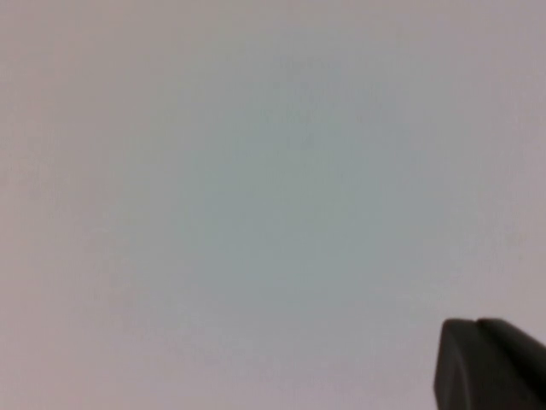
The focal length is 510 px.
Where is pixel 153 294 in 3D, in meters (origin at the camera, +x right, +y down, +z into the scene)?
(-0.085, 0.063, 0.390)

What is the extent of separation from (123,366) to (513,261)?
11.37 inches

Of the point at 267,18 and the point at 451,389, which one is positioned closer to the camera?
the point at 451,389

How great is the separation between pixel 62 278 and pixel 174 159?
0.139 m

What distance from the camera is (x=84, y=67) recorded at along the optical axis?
1.220 ft

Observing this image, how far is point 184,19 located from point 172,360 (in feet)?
0.806

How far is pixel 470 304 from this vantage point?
321mm

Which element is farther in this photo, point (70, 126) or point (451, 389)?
point (70, 126)

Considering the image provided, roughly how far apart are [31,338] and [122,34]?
0.252m

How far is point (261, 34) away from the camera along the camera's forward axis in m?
0.333

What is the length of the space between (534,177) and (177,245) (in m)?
0.239

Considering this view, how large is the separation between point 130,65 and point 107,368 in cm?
23.2

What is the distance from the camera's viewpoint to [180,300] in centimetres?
38.6

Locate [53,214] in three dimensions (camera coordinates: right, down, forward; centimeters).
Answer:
(-16.5, 0.3, 40.4)

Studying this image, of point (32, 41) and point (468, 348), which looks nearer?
point (468, 348)

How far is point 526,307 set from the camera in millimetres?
312

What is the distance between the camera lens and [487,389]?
0.273 feet

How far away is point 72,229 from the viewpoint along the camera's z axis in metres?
0.402

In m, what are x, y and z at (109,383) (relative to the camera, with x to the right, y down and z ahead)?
(-0.123, 0.136, 0.409)

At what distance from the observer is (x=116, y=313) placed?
15.68 inches

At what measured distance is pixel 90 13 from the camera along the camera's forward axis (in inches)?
14.39
